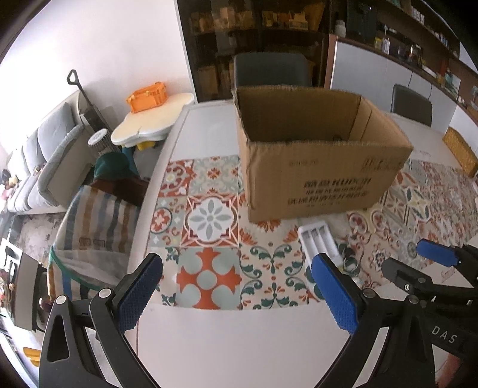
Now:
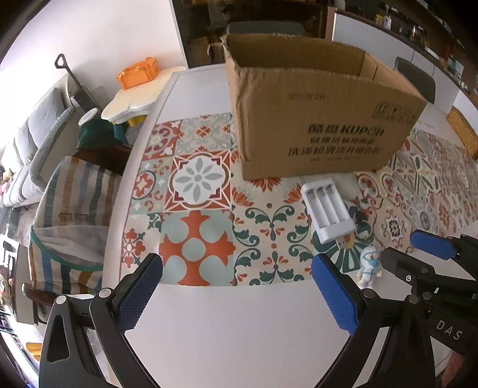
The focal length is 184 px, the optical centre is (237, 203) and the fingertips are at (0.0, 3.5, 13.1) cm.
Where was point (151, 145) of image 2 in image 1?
[166, 183]
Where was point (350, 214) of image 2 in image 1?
[339, 251]
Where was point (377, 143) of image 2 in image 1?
[365, 188]
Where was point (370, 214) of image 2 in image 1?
[358, 249]
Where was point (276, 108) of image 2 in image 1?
[278, 172]
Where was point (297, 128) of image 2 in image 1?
[295, 186]
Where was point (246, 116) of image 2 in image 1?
[254, 179]
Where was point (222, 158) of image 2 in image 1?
[230, 201]
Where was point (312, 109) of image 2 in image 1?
[308, 171]
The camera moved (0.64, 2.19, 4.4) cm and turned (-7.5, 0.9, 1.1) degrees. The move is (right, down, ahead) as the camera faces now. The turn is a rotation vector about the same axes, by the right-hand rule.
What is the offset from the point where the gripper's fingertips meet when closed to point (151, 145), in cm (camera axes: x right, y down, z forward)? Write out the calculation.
In image 1: (166, 183)
Lens distortion: too large to triangulate
Estimated depth ≈ 29.1 cm
Right of the camera ≈ -15.3 cm
Down from the camera ≈ -10.3 cm
Offset = (right, down, depth) - fingertips = (-15.3, -10.3, 29.1) - (0.0, 3.5, 13.1) = (-15.3, -13.8, 16.0) cm
Between the fingers? no
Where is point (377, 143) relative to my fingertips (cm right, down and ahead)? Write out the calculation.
In image 1: (365, 188)
Lens distortion: too large to triangulate
Estimated depth ≈ 16.9 cm
Right of the camera ≈ 17.3 cm
Down from the camera ≈ -7.4 cm
Offset = (right, down, depth) - fingertips = (17.3, -7.4, 16.9) - (0.0, 3.5, 13.1) = (17.3, -10.9, 3.8) cm
Between the fingers? no
